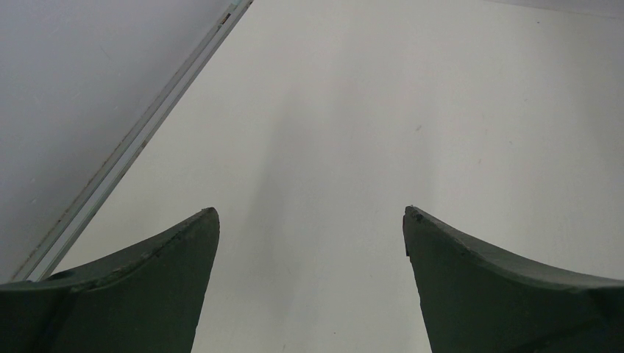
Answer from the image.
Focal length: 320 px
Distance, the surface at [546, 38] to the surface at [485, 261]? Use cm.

41.1 cm

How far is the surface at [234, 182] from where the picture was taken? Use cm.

27.3 cm

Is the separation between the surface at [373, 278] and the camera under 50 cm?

yes

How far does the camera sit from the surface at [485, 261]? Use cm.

8.4 cm

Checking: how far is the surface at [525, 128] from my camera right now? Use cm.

29.9 cm

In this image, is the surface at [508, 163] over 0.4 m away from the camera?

no

